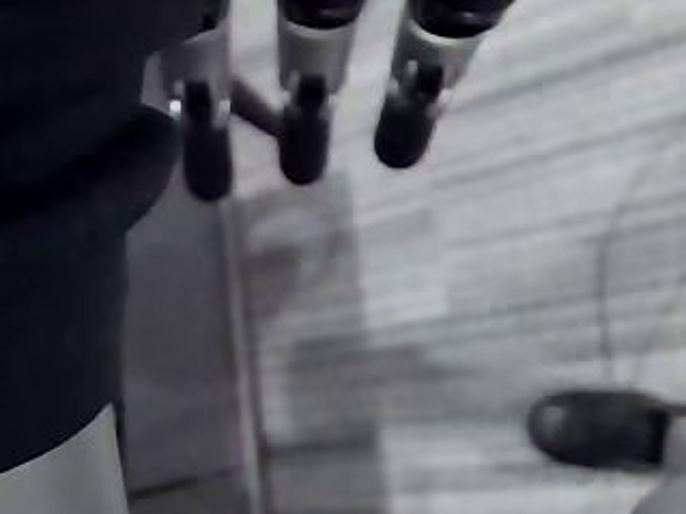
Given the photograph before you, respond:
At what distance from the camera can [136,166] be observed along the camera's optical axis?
0.06 meters

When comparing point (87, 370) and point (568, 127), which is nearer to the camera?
point (87, 370)

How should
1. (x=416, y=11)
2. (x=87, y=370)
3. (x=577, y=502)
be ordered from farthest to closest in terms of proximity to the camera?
(x=577, y=502) → (x=416, y=11) → (x=87, y=370)

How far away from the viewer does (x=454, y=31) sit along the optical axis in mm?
119

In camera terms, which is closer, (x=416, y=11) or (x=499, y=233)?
(x=416, y=11)

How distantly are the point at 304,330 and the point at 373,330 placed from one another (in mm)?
77

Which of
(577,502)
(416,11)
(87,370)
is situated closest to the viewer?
(87,370)

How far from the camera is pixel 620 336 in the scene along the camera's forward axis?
21.48 inches

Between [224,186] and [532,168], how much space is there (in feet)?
1.56

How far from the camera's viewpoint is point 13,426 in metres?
0.06

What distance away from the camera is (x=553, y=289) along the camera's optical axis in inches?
22.47

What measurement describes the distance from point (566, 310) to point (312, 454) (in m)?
0.28

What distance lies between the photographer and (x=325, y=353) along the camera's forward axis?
0.65 meters

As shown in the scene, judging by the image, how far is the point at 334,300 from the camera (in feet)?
2.14

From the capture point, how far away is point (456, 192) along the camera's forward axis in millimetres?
614

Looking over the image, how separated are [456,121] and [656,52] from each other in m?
0.17

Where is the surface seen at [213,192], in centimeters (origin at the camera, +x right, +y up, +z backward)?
(-3.3, 1.6, -16.3)

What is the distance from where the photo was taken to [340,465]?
0.63m

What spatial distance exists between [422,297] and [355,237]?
0.09 meters

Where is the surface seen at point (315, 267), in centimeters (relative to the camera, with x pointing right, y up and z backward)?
(-2.9, -1.1, -66.7)

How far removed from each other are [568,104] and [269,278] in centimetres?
33.5

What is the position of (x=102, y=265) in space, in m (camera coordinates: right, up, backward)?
(-0.022, -0.001, -0.060)
